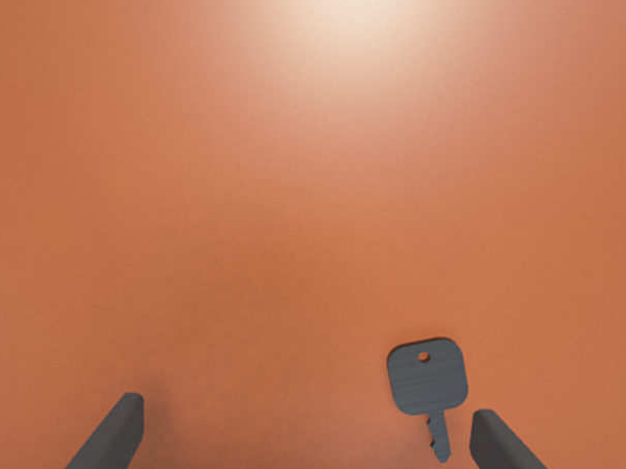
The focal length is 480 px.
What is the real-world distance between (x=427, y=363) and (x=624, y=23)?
12.1 cm

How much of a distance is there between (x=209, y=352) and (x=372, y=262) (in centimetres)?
6.4

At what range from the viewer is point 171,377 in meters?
0.165

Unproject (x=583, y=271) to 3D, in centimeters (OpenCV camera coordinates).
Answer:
(8.8, 1.2, 16.3)

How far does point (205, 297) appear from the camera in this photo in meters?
0.160

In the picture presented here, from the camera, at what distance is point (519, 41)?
150mm

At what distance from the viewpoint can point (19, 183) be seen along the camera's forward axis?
0.152 meters

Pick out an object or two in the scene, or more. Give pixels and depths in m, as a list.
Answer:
- key [428, 384]: 0.165 m

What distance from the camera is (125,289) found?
6.25 inches

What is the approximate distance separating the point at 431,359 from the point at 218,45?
4.83 inches

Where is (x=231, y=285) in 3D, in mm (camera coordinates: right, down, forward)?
(-28, 17, 160)

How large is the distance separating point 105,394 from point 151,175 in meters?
0.080

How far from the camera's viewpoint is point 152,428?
168 millimetres

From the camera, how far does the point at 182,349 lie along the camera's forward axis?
0.163 m

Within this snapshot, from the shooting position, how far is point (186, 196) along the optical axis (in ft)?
0.506
